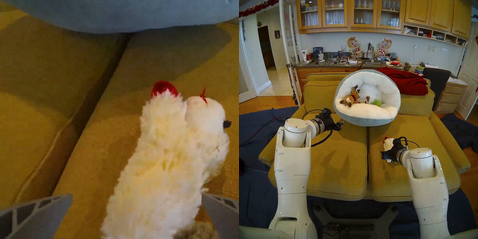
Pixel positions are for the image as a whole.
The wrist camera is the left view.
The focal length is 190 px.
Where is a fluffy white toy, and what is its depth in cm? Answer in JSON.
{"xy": [161, 175], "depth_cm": 11.5}
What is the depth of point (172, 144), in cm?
12.8
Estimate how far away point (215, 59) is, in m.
0.287
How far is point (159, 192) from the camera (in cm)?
10.7
